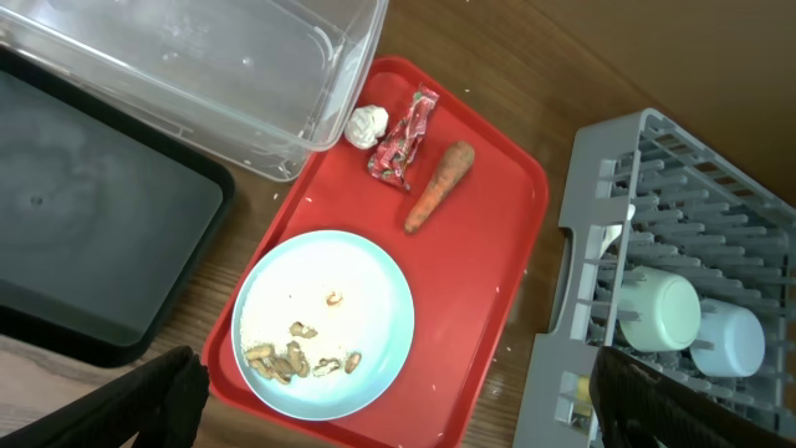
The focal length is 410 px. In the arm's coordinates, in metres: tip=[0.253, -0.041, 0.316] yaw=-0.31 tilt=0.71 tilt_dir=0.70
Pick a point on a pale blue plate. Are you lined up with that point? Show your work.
Pale blue plate: at (316, 398)
Where the gripper would land if lowered vertically: (258, 298)
Gap right in the picture ≈ 0.059 m
Gap up in the picture ≈ -0.099 m
Picture right, in the arm's axes = (cos(yaw), sin(yaw)) = (cos(-0.31), sin(-0.31)) = (0.952, -0.305)
Picture up, in the arm's axes = (-sin(yaw), cos(yaw)) = (0.305, 0.952)
Move = gap right × picture right + gap up × picture up = 0.059 × (0.952, -0.305) + (-0.099) × (0.305, 0.952) = (0.026, -0.112) m
Target = tip + move = (0.253, -0.041) + (0.026, -0.112) = (0.279, -0.153) m
Length of the move = √(0.026² + (-0.112)²) = 0.115 m
Lined up (within 0.02 m)? 0.115 ≥ 0.02, so no
